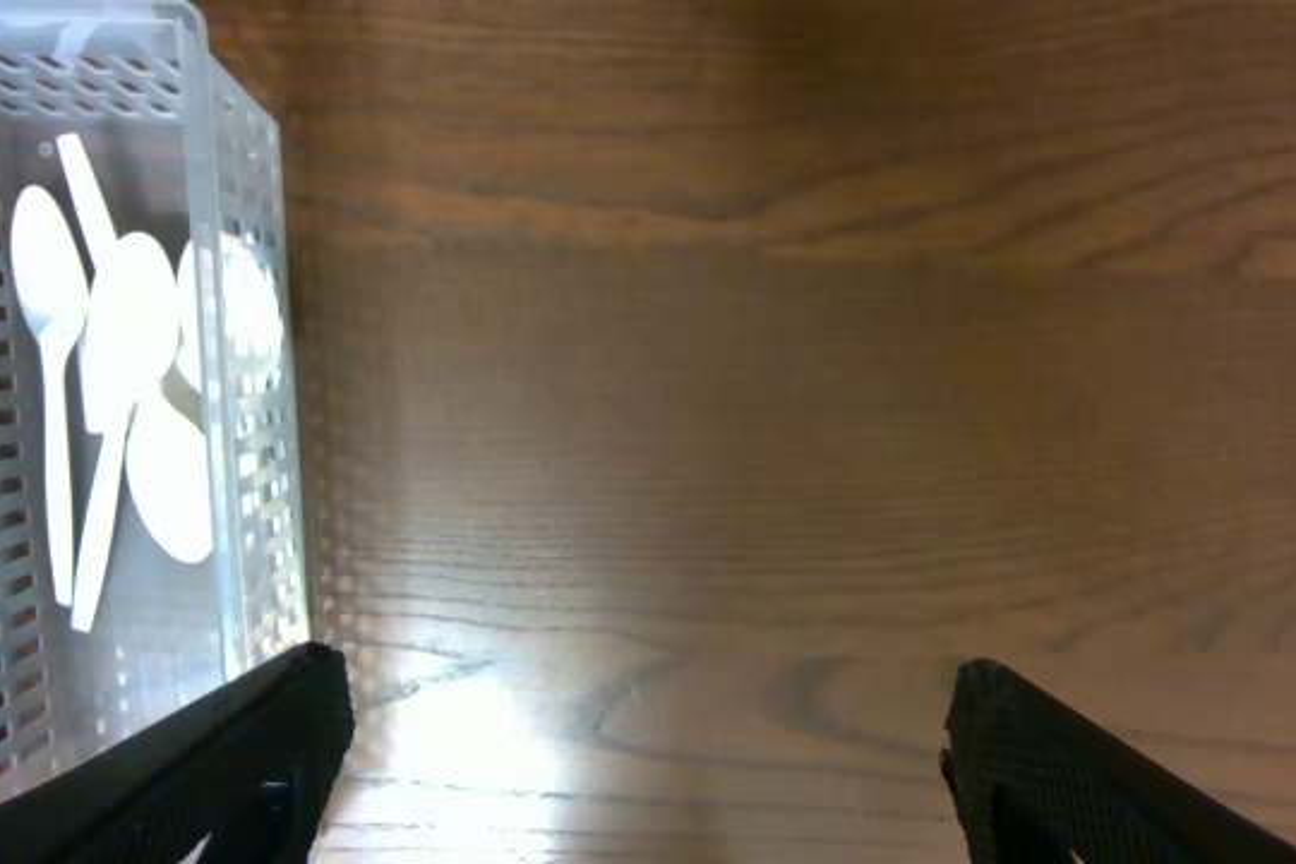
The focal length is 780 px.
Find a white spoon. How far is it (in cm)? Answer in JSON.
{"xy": [130, 325], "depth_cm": 30.3}
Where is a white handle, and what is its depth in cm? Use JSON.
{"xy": [109, 466], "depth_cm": 31.3}
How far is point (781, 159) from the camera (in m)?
0.333
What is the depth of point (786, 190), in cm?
33.4
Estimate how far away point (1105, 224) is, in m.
0.347
